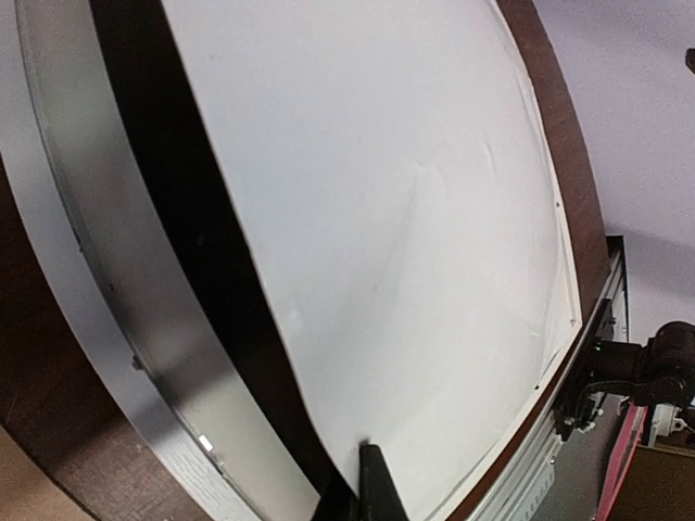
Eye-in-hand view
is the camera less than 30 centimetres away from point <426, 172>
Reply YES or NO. YES
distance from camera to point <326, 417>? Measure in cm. ~13.5 centimetres
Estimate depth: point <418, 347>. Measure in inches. ~6.4 inches
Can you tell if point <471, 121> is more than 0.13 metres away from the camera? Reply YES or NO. YES
